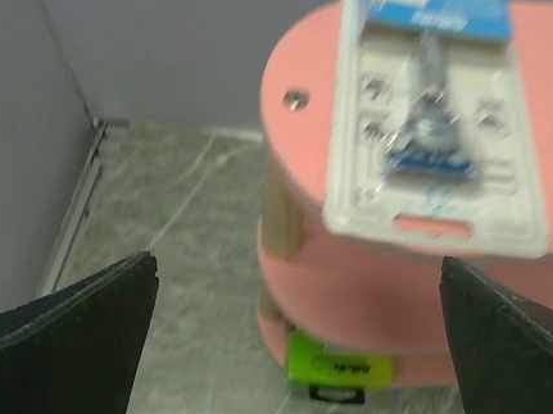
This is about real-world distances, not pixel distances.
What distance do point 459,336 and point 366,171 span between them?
12.2 cm

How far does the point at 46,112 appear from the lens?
583 millimetres

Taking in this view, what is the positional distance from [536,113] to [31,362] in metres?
0.26

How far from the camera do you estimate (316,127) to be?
0.25 meters

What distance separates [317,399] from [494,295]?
15.61 inches

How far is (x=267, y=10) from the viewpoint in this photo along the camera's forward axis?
1.708ft

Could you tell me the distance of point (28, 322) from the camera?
0.309 ft

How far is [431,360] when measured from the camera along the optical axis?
0.53m

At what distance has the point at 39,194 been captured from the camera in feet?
1.94

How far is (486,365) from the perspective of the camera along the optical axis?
0.342 ft

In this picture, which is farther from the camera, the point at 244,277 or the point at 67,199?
the point at 67,199

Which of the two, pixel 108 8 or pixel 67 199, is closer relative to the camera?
pixel 108 8

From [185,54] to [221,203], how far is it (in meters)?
0.18

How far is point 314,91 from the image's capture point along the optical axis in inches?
10.33

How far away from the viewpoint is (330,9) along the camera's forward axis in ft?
0.97

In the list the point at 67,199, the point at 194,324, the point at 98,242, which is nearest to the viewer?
the point at 194,324

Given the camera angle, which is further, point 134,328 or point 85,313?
point 134,328

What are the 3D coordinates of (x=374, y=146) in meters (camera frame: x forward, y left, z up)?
(0.244, -0.048, 0.030)

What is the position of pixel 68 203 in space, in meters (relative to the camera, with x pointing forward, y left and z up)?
(0.664, 0.265, 0.005)

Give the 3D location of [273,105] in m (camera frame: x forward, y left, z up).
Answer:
(0.257, 0.001, 0.052)

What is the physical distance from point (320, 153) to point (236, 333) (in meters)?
0.36

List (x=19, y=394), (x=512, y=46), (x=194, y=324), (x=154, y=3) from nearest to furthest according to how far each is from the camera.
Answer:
(x=19, y=394), (x=512, y=46), (x=154, y=3), (x=194, y=324)

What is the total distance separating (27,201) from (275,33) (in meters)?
0.33
